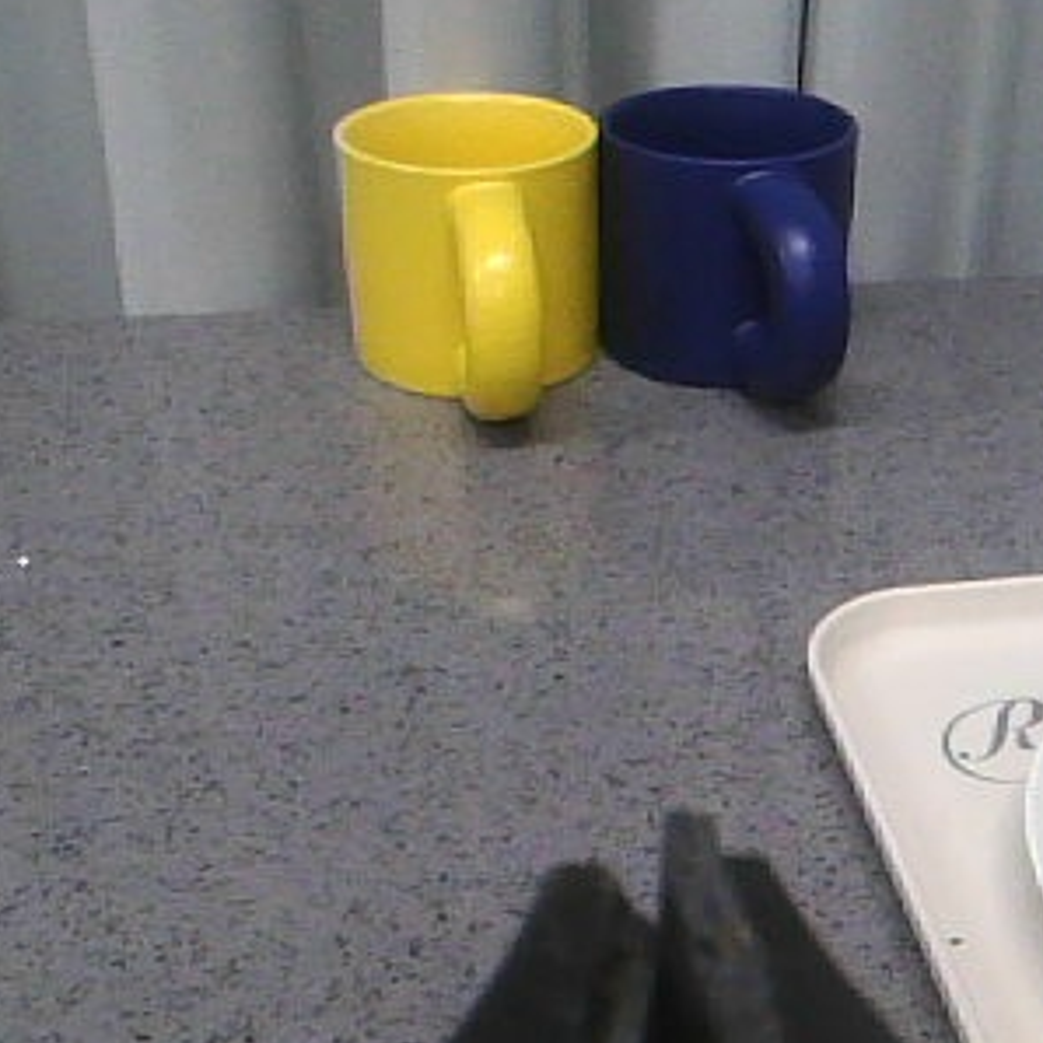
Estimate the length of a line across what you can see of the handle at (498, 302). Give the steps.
Physical size ≈ 7.4 cm
Endpoints: (490, 182), (507, 419)
Size in pixels = sqrt((507 - 490)^2 + (419 - 182)^2) = 238 px
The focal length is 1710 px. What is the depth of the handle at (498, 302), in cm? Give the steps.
Depth = focal length * physical size / size in pixels = 1710 * 7.4 / 238 = 53.2 cm
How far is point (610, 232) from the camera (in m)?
0.587
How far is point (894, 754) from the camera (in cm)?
41.3
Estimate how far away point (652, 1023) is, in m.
0.110
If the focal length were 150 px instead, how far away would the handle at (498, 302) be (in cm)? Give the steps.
Depth = focal length * physical size / size in pixels = 150 * 7.4 / 238 = 4.7 cm
